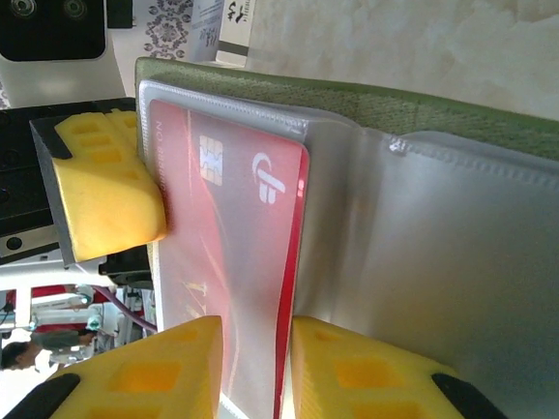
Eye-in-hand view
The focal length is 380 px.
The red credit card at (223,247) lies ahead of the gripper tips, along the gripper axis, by 1.2 cm.
